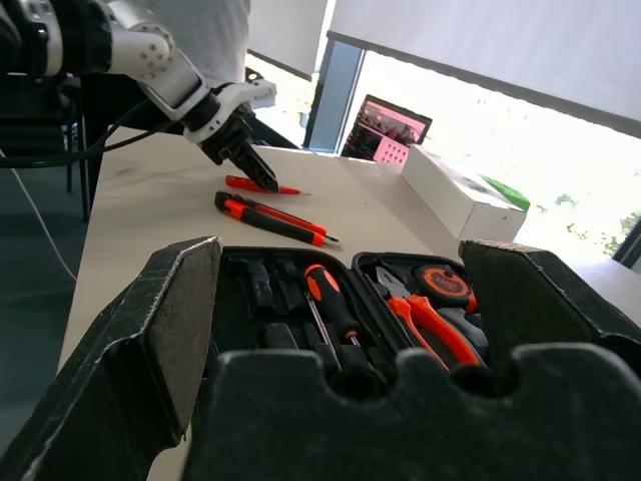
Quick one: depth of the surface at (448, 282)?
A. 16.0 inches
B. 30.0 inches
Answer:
A.
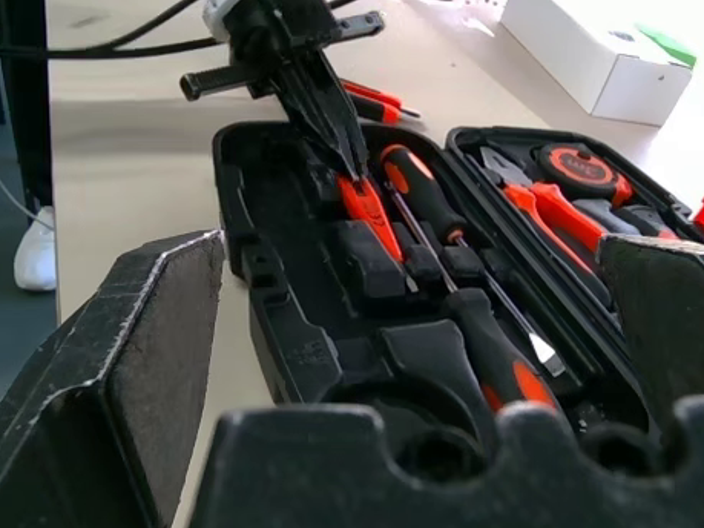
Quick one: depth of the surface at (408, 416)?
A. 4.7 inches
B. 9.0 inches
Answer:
B.
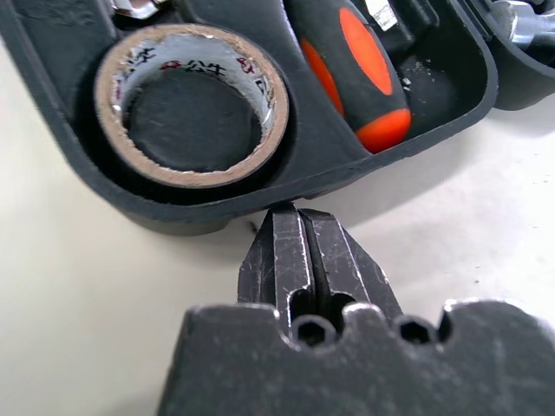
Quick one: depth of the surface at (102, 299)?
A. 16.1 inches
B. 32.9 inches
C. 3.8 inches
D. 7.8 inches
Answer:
C.
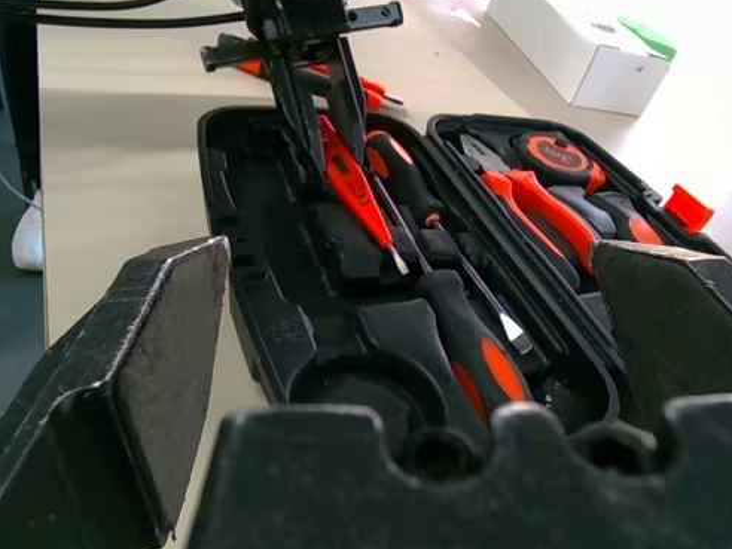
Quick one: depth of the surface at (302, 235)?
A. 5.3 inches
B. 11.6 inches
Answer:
B.
